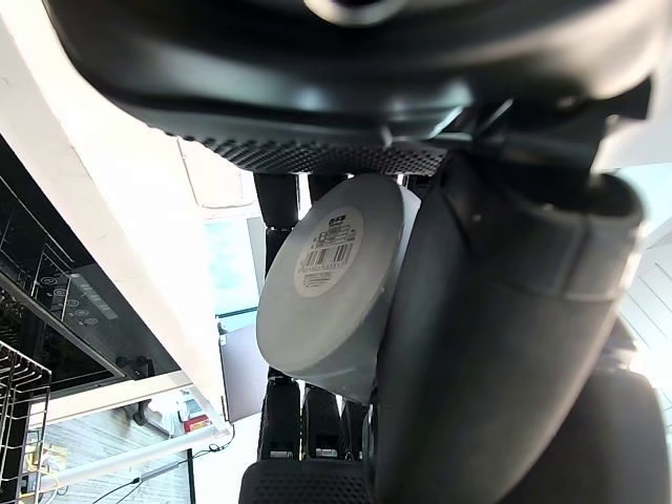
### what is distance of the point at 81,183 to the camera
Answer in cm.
26.4

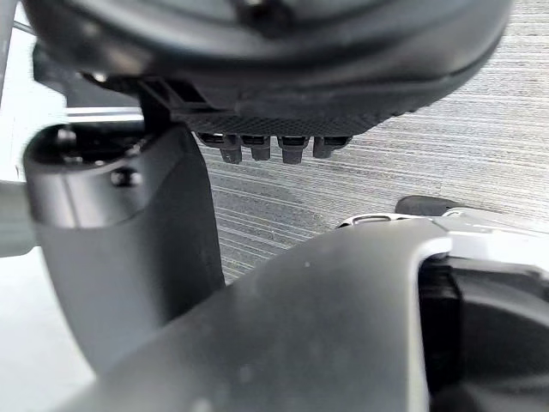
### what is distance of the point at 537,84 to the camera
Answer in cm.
46.5

